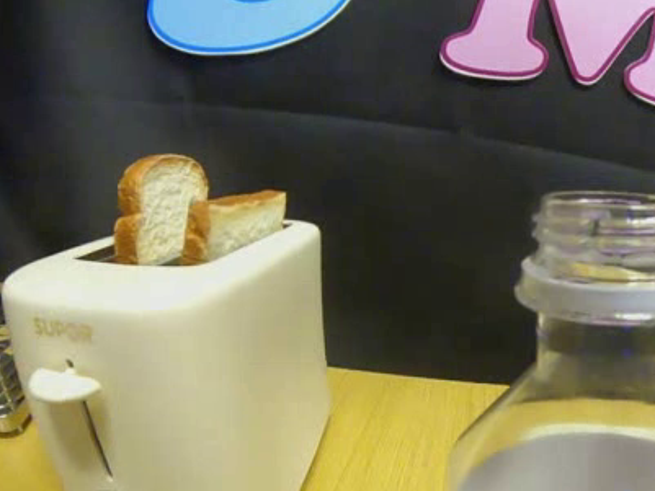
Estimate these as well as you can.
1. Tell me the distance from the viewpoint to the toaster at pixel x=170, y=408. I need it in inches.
8.0 inches.
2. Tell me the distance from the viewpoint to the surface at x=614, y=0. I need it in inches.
18.7 inches.
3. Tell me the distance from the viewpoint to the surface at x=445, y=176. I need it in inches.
21.0 inches.
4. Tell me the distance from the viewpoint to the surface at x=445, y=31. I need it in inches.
20.2 inches.
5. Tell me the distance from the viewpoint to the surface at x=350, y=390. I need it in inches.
18.0 inches.
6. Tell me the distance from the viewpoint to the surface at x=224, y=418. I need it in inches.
8.7 inches.
